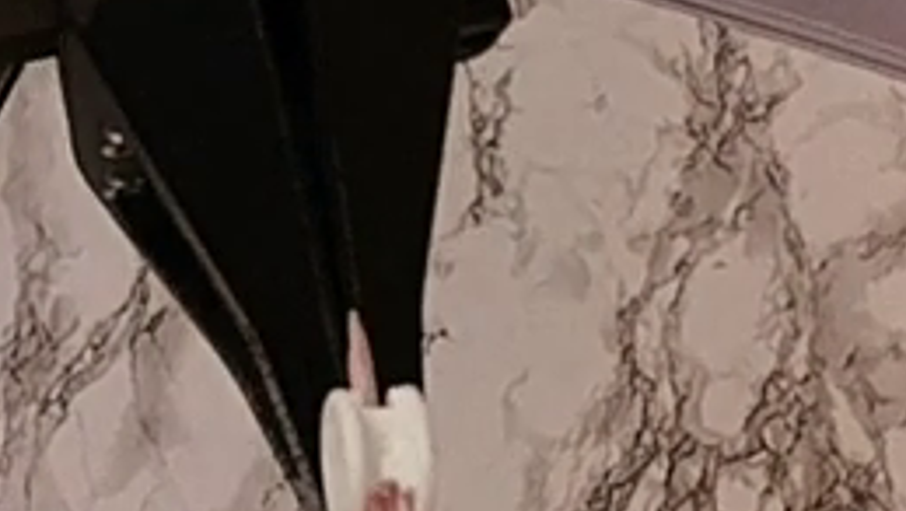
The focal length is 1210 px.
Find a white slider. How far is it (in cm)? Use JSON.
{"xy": [372, 446], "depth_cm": 13.4}
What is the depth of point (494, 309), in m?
0.532
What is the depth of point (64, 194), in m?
0.528
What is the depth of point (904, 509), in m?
0.503
